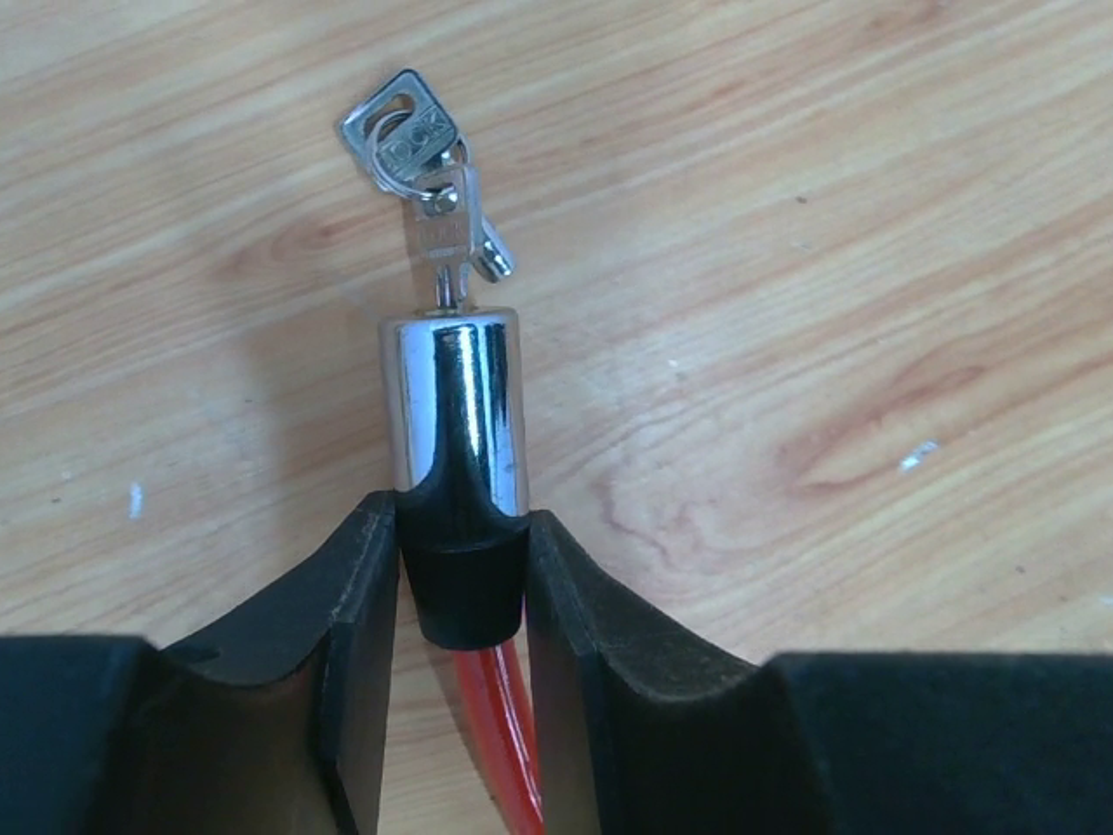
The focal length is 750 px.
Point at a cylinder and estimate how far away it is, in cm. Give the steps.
Position in the image: (451, 352)
Endpoints: (447, 312), (469, 647)
Apparent size = sqrt((469 - 447)**2 + (647 - 312)**2) = 336 px
Real size ~ 5.9 cm
Distance = focal length * real size / apparent size = 750 * 5.9 / 336 = 13.2 cm
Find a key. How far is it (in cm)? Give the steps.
Position in the image: (446, 213)
Endpoints: (418, 241), (482, 233)
Apparent size = sqrt((482 - 418)**2 + (241 - 233)**2) = 64 px
Real size ~ 1.2 cm
Distance = focal length * real size / apparent size = 750 * 1.2 / 64 = 14.1 cm
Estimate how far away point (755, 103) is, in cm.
14.7
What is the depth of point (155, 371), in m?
0.142
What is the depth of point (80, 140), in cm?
13.3
